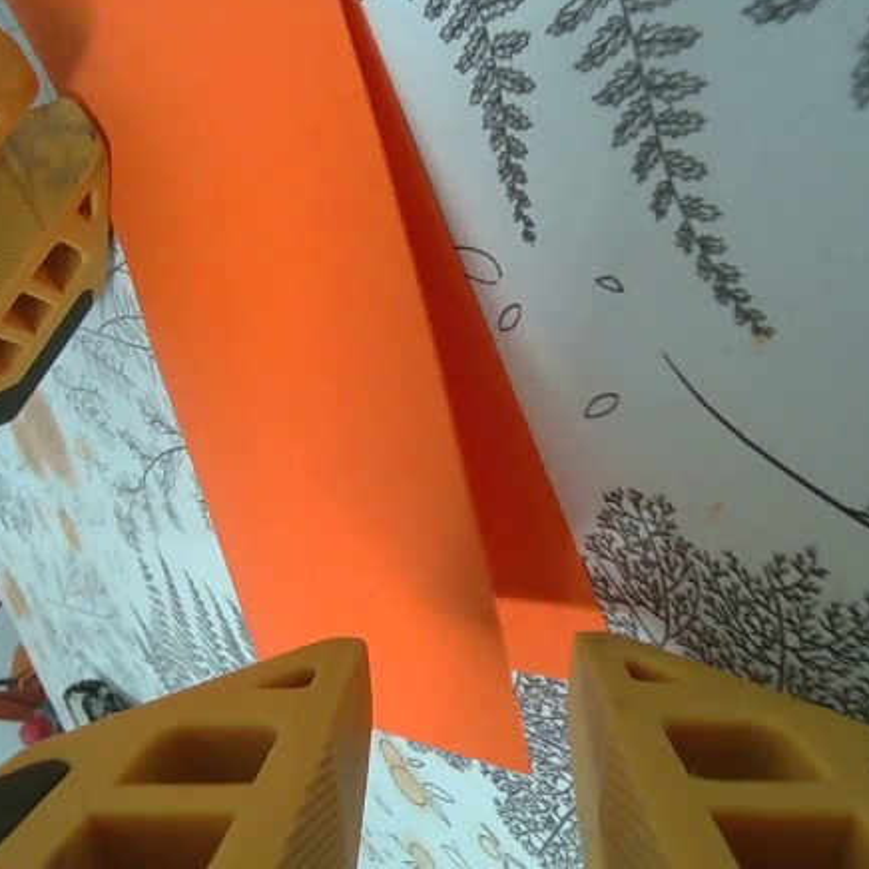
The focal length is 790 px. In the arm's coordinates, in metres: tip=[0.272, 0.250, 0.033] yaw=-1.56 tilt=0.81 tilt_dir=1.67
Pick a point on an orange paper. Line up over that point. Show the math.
Orange paper: pixel (387, 511)
Where the gripper would land: (576, 592)
Error right in the picture: about -0.036 m
Error up in the picture: about -0.006 m (measured in the arm's xy plane; from this camera angle, the point appears above the landing spot)
Picture right, in the arm's axes = (cos(yaw), sin(yaw)) = (cos(-1.56), sin(-1.56)) = (0.011, -1.000)
Picture up, in the arm's axes = (-sin(yaw), cos(yaw)) = (1.000, 0.011)
Move = error right * picture right + error up * picture up = -0.036 * (0.011, -1.000) + (-0.006) * (1.000, 0.011) = (-0.006, 0.036) m
New position = tip + move = (0.272, 0.250) + (-0.006, 0.036) = (0.266, 0.286) m
Length of the move = sqrt((-0.006)^2 + 0.036^2) = 0.036 m
Lined up already (within 0.02 m)? 0.036 >= 0.02, so no
